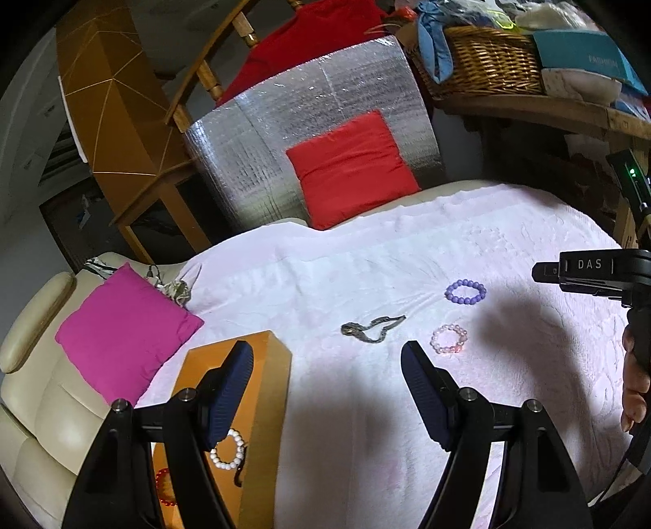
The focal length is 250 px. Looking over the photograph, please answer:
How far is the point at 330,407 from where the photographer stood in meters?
0.290

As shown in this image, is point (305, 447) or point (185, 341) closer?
point (305, 447)

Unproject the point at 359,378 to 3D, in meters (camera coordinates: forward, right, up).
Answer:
(0.306, 0.045, -0.129)

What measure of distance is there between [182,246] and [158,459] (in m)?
0.957

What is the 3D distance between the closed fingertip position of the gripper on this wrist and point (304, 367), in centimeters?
25.2

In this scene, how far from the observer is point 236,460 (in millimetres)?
257

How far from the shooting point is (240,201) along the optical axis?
1.083 metres

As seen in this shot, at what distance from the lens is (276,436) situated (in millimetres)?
270

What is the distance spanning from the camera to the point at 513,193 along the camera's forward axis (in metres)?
0.466

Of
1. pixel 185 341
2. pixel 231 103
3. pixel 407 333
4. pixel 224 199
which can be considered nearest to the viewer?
pixel 407 333

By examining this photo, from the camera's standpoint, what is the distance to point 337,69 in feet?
2.342

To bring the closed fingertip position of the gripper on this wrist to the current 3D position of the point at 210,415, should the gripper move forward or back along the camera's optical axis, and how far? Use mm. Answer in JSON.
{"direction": "back", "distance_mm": 65}

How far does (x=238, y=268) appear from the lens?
0.695 meters

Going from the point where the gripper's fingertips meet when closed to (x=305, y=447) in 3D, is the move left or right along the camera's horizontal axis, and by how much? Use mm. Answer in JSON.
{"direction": "left", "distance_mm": 23}

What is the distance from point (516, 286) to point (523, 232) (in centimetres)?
15.2

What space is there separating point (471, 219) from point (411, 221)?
0.145 m

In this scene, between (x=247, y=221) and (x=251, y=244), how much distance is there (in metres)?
0.469

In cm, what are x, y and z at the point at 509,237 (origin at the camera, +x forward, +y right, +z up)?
(37.0, 34.5, 7.9)

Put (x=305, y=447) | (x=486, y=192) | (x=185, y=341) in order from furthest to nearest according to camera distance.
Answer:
1. (x=185, y=341)
2. (x=486, y=192)
3. (x=305, y=447)

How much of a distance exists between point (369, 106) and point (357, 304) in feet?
2.739

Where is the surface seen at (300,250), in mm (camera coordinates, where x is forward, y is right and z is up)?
(648, -65, 74)

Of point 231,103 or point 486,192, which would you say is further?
point 231,103

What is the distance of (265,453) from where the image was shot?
237 millimetres

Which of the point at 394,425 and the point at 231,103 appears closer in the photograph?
the point at 394,425

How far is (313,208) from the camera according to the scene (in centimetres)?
85.8

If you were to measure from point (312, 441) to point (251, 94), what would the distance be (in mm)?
1115

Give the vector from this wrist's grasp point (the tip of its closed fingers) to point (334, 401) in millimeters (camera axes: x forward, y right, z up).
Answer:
(163, 12, -122)
